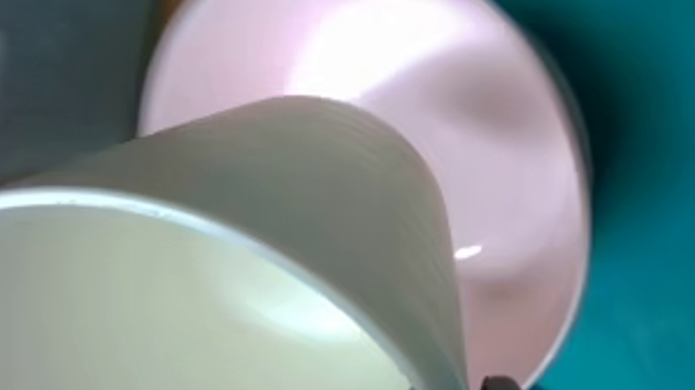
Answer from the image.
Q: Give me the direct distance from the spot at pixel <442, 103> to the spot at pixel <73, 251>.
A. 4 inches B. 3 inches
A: A
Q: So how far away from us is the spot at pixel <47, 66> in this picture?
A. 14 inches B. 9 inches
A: B
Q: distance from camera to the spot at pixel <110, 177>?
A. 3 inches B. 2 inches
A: A
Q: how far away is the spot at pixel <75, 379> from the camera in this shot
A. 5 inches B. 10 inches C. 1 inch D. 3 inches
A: A
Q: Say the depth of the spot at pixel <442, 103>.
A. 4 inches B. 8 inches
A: B
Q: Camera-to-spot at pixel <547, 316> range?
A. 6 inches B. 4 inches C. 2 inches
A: A
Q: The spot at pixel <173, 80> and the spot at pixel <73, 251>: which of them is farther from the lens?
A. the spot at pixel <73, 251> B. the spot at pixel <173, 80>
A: B
